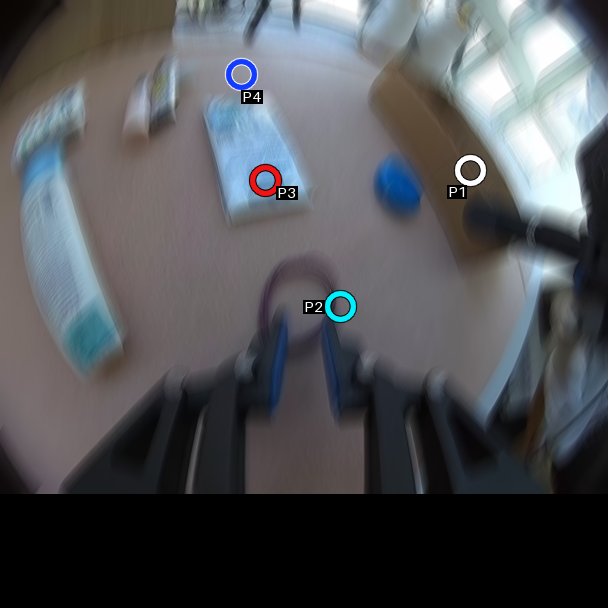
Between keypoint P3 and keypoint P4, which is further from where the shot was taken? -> Keypoint P4
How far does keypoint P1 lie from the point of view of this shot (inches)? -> Roughly 6.8in
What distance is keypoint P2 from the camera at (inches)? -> Roughly 5.8in
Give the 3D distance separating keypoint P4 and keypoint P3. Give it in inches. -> Roughly 5.8in
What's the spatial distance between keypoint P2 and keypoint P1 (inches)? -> Roughly 7.2in
